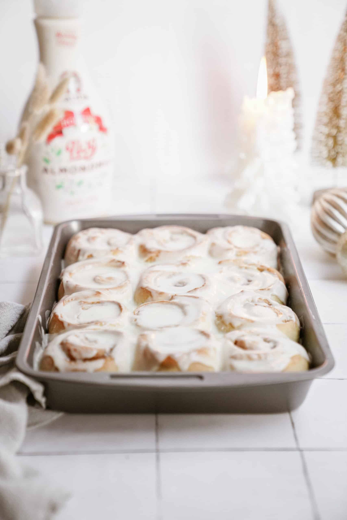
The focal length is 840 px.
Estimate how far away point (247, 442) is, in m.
0.60
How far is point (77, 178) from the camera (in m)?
0.96
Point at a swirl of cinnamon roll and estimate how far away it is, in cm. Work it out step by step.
Pixel: (87, 352)
Opposite edges: (42, 355), (130, 350)
Span in pixels = √((130 − 42)² + (355 − 350)²) = 88 px
Physical span ≈ 6.5 cm
Depth = focal length × physical span ÷ span in pixels = 840 × 6.5 ÷ 88 = 62.0 cm
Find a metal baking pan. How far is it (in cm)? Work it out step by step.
Pixel: (177, 383)
Opposite edges: (21, 341), (328, 347)
Span in pixels = √((328 − 21)² + (347 − 341)²) = 307 px
Physical span ≈ 22.2 cm
Depth = focal length × physical span ÷ span in pixels = 840 × 22.2 ÷ 307 = 60.7 cm
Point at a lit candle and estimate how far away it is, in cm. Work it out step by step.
Pixel: (266, 155)
Opposite edges: (264, 57), (264, 215)
Span in pixels = 215 − 57 = 158 px
Physical span ≈ 18.6 cm
Depth = focal length × physical span ÷ span in pixels = 840 × 18.6 ÷ 158 = 98.9 cm
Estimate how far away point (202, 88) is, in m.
1.10
